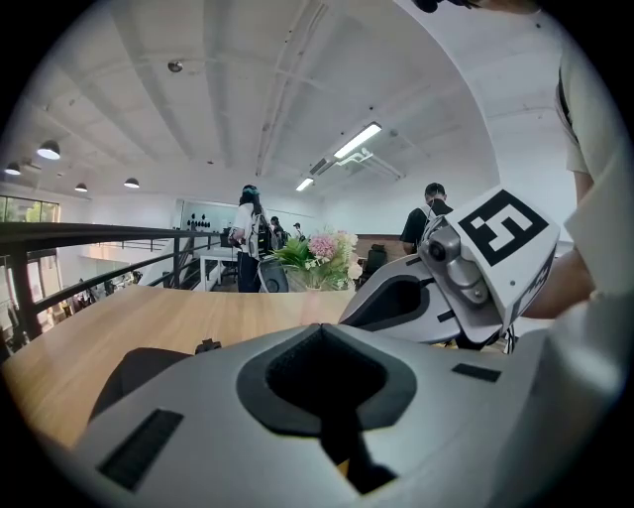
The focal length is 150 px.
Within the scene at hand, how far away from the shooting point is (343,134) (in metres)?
2.68

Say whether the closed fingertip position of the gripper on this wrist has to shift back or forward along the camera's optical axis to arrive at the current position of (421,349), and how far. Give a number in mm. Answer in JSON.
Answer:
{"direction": "back", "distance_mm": 56}

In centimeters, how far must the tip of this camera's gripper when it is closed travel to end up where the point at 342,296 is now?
70.1

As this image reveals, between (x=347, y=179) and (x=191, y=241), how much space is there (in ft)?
19.38

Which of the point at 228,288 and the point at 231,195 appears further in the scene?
the point at 231,195

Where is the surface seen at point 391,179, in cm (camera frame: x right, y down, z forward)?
(176.4, -173.1, 312.5)

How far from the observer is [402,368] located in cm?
4.8

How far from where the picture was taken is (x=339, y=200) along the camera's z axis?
505.3 centimetres

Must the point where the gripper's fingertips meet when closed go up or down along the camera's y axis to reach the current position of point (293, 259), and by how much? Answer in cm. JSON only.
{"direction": "up", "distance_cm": 3.4}

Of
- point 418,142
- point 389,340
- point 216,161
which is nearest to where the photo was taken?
point 389,340

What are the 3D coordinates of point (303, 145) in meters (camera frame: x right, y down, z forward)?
(-0.349, -2.715, 3.322)

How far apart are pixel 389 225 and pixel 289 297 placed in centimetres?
329.9

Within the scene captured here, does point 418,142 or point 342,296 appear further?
point 418,142

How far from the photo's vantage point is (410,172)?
2754 millimetres

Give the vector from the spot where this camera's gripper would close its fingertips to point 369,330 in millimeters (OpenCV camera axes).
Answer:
(37, 13, 4)

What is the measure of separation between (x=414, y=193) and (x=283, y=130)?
10.502ft

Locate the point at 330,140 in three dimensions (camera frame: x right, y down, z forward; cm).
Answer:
(30.3, -260.0, 300.0)

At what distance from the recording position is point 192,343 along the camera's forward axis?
0.861ft

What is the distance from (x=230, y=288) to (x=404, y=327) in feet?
9.77

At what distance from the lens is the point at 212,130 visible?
8.772ft

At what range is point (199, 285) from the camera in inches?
72.98

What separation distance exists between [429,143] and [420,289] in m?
3.67

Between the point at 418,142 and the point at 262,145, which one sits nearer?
the point at 418,142

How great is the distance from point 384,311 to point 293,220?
5783mm

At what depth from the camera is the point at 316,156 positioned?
373.3cm

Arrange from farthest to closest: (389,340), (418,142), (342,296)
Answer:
(418,142)
(342,296)
(389,340)

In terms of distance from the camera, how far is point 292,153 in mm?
3700
